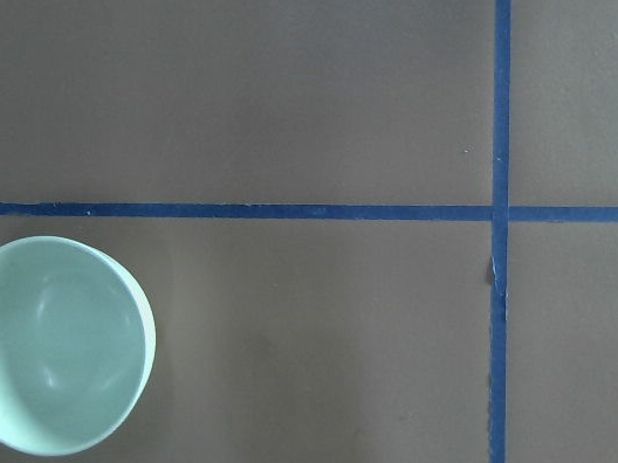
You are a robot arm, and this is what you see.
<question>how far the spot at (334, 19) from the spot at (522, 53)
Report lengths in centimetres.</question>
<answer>13</answer>
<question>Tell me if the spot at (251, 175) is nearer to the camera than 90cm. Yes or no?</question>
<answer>yes</answer>
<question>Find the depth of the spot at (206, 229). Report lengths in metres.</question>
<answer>0.38</answer>
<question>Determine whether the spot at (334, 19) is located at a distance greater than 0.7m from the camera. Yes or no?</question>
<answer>no</answer>
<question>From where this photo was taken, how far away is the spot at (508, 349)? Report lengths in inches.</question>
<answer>14</answer>
